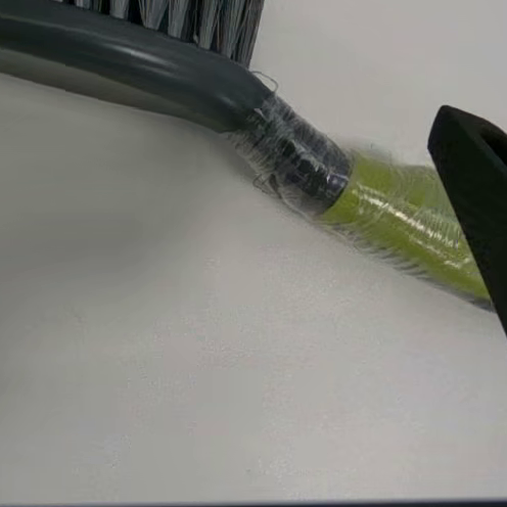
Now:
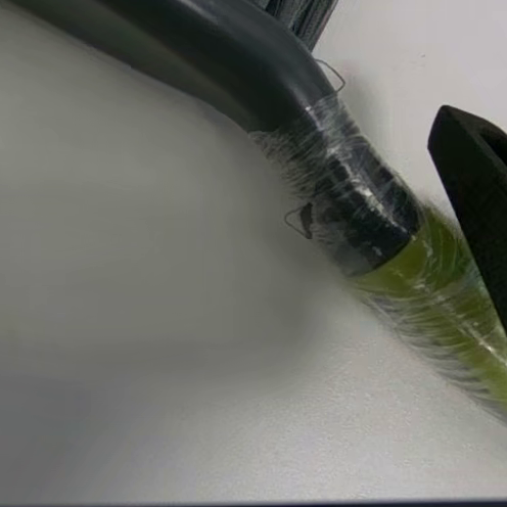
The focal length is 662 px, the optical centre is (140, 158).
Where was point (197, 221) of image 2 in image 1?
[196, 204]
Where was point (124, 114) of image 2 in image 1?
[122, 140]
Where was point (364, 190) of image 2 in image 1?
[309, 157]
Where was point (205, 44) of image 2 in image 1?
[176, 85]
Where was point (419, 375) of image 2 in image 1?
[382, 274]
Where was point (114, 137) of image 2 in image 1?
[119, 158]
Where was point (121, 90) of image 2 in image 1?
[115, 122]
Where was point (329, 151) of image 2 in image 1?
[279, 135]
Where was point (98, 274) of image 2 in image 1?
[134, 262]
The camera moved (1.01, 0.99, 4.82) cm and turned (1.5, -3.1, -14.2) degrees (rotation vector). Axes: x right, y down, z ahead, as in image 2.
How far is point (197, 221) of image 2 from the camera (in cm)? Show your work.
Same point in image 1: (196, 204)
Lens distortion: small
Corrected for the turn = (196, 204) rotated by (-1.5, 3.1, 14.2) degrees = (217, 238)
Disparity in x = 217 - 197 = 20 px
Pixels from centre = 217 - 140 = 77 px
Depth = (focal length · move right - pixels from centre · move ahead) / disparity = (662 · 1.01 - 77 · 4.82) / 20 = (668.62 - 371.14) / 20 = 297.48 / 20 = 14.9 cm
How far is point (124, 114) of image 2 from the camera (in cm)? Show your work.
Same point in image 1: (122, 140)
Lens distortion: small
Corrected for the turn = (122, 140) rotated by (-1.5, 3.1, 14.2) degrees = (160, 158)
Disparity in y = 158 - 114 = 44 px
Pixels from centre = 158 - 158 = 0 px
Depth = (focal length · move down - pixels from centre · move ahead) / disparity = (662 · 0.99 - 0 · 4.82) / 44 = (655.38 - 0) / 44 = 655.38 / 44 = 14.9 cm
